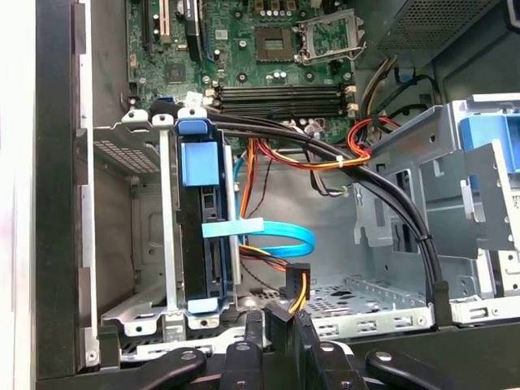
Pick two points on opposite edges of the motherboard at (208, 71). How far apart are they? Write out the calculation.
True size ≈ 24.5 cm
Endpoints: (128, 71), (352, 71)
Size in the image = 352 - 128 = 224 px
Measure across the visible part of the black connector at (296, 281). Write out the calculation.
True size ≈ 1.5 cm
Endpoints: (286, 281), (309, 281)
Size in the image = 309 - 286 = 23 px
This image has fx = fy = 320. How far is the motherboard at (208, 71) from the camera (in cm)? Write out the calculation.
Depth = focal length × true size / size in the image = 320 × 24.5 / 224 = 35.0 cm
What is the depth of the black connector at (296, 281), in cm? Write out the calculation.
Depth = focal length × true size / size in the image = 320 × 1.5 / 23 = 20.9 cm
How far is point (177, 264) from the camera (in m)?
0.192
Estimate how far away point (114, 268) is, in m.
0.263
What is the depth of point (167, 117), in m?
0.193
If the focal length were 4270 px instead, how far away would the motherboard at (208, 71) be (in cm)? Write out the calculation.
Depth = focal length × true size / size in the image = 4270 × 24.5 / 224 = 467.0 cm
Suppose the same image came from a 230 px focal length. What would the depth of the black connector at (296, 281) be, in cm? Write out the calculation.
Depth = focal length × true size / size in the image = 230 × 1.5 / 23 = 15.0 cm
